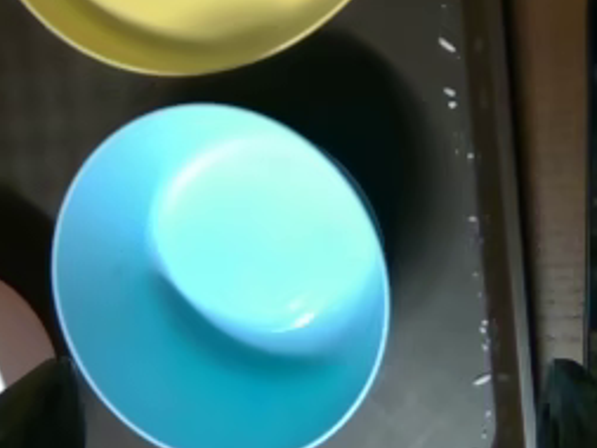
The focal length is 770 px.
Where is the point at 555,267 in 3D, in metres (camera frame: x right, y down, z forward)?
(0.086, 0.014, 0.258)

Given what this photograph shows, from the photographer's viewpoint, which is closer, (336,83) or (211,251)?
(336,83)

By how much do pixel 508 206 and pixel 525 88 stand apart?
40mm

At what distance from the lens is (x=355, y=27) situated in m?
0.265

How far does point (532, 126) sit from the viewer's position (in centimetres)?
25.2

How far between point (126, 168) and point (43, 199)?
6.4 centimetres

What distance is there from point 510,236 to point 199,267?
0.118 metres

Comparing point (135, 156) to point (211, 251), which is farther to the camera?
point (211, 251)

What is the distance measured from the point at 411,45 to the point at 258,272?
0.101m

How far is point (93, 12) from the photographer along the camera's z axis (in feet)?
0.956

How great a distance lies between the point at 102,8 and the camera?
0.955 ft

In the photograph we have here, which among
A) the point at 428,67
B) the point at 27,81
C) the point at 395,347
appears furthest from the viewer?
the point at 27,81

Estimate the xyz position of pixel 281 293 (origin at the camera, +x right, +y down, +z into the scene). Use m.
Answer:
(-0.006, 0.025, 0.291)

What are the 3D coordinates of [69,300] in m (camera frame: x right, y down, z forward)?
(-0.083, 0.027, 0.282)

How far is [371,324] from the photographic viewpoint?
10.57 inches

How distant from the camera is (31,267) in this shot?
13.00 inches

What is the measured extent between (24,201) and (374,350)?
0.165 metres

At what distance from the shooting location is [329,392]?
0.893ft

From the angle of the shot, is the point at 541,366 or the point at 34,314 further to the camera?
the point at 34,314

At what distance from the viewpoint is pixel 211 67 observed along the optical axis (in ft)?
0.889

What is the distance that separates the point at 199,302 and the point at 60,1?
0.425ft

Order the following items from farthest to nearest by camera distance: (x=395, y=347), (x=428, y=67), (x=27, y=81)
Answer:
(x=27, y=81) → (x=395, y=347) → (x=428, y=67)

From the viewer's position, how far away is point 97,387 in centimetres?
28.0
